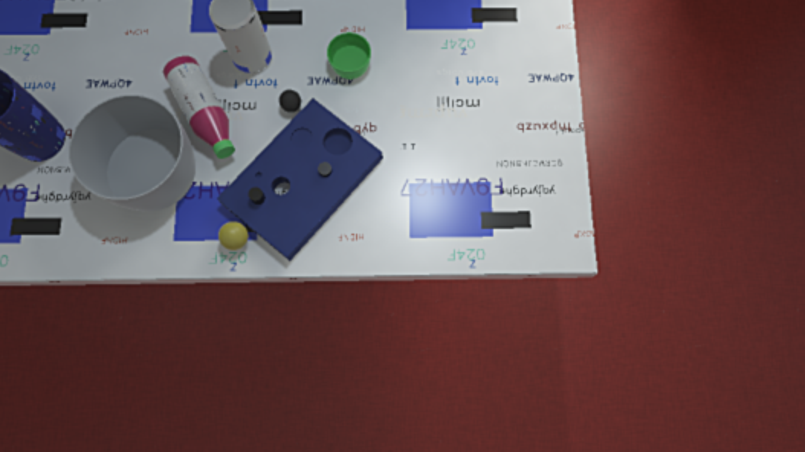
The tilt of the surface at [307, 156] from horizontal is 1°.
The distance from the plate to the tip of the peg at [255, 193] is 19 mm.
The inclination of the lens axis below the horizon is 73°.
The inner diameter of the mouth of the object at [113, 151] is 158 mm.
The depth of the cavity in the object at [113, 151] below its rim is 83 mm.
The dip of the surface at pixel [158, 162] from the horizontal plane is 0°.
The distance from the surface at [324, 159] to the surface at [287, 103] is 110 mm.
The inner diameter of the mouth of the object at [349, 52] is 67 mm.
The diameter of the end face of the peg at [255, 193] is 21 mm.
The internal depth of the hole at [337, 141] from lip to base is 15 mm.
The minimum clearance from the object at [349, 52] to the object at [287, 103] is 69 mm.
